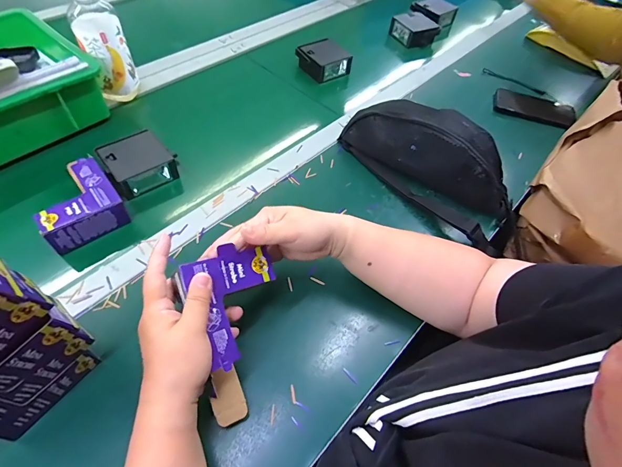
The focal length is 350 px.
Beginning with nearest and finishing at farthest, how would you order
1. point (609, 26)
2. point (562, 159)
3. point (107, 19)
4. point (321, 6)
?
point (562, 159) < point (107, 19) < point (609, 26) < point (321, 6)

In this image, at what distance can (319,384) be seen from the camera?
0.389 m

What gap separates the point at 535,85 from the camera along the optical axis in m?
0.771

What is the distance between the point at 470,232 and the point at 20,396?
0.535 m

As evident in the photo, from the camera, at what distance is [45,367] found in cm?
31.8

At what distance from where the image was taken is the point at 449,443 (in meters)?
0.229

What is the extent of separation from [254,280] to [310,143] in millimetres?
327

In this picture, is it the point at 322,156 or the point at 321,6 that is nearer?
the point at 322,156

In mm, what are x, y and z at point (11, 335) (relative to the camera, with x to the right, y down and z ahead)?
(-232, 79, 268)

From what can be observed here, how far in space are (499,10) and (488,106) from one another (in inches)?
23.13

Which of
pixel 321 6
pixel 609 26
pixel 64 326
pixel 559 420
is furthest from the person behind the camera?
pixel 321 6

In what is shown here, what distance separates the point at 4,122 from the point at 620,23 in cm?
107.8

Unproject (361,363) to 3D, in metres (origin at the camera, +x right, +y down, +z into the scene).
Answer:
(0.059, 0.152, 0.405)

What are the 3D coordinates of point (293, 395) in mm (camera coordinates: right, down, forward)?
(-19, 177, 380)

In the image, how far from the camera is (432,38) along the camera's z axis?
2.767 ft

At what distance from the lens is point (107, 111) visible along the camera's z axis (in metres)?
0.599

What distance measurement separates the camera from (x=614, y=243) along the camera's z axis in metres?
0.427

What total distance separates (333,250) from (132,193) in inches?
12.80

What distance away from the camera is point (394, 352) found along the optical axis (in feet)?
1.360

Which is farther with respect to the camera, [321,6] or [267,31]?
[321,6]

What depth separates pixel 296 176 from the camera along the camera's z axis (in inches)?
22.24

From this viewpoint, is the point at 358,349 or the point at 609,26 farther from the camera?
the point at 609,26

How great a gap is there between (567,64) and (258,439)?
1038 millimetres
